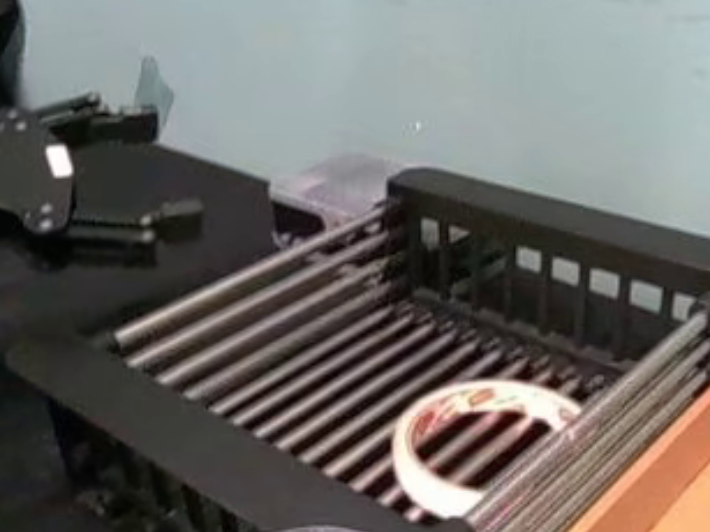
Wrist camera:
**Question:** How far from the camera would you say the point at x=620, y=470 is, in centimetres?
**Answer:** 35.0 cm.

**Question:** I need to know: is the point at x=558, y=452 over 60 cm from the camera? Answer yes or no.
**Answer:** no

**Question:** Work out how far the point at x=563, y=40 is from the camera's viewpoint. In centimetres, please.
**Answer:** It's 54.2 cm away.

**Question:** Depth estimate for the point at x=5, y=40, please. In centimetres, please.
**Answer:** Maybe 107.3 cm.

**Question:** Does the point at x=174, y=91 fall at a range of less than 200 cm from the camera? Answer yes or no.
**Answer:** yes

